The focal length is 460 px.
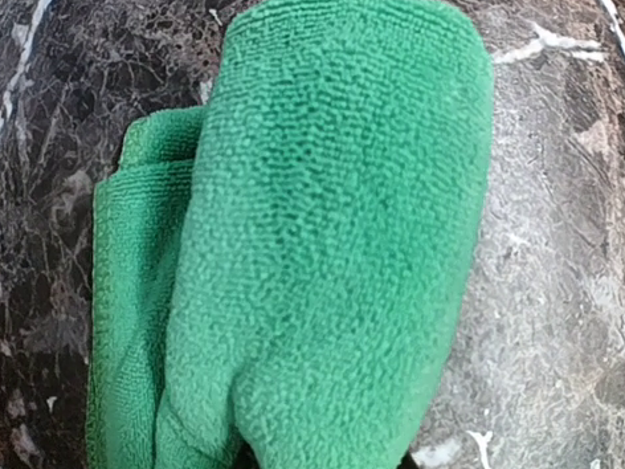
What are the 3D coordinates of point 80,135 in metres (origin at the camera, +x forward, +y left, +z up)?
(0.137, 0.079, 0.032)

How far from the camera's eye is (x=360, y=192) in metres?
0.066

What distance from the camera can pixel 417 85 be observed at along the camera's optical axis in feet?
0.215

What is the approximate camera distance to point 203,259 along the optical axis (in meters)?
0.074

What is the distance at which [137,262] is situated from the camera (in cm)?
11.0

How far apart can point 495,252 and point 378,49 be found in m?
0.086

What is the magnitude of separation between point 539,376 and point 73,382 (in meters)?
0.146

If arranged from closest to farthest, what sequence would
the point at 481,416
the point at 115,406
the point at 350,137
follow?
the point at 350,137 → the point at 115,406 → the point at 481,416

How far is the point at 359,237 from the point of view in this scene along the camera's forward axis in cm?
6.6

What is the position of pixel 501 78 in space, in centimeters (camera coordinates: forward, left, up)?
(13.7, -6.3, 5.1)

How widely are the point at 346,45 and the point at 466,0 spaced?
106mm

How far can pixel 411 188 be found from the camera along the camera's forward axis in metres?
0.066

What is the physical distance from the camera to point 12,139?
0.138 metres

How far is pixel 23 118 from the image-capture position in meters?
0.139

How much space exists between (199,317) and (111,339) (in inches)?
1.99

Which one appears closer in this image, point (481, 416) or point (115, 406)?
point (115, 406)

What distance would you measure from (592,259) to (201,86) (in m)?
0.139

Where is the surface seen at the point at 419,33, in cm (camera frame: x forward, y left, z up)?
(6.5, -1.7, 3.1)

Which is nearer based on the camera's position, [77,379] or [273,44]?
[273,44]

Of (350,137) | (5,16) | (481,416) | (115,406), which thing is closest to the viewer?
(350,137)

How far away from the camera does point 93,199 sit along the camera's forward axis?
134mm

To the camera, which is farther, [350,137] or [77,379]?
[77,379]
